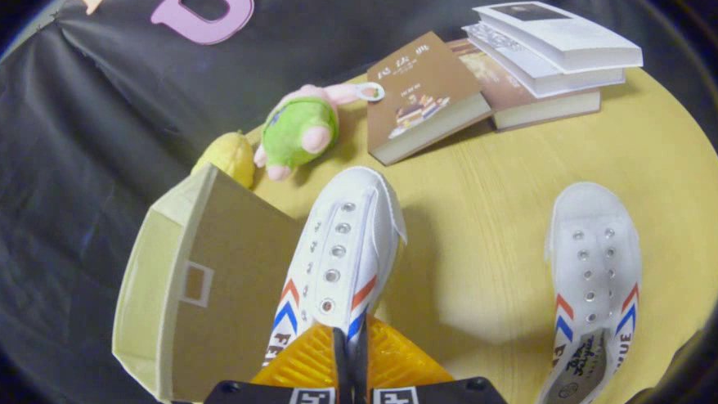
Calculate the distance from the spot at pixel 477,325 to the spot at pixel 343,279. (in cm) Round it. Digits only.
16

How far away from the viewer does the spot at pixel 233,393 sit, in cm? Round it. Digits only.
6

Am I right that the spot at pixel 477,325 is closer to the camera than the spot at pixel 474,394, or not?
No

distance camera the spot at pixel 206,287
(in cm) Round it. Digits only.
20

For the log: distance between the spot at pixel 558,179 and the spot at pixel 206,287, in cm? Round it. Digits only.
37

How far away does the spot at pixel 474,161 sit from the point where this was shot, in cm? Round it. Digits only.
30

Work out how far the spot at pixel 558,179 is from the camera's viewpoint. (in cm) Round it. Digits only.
23

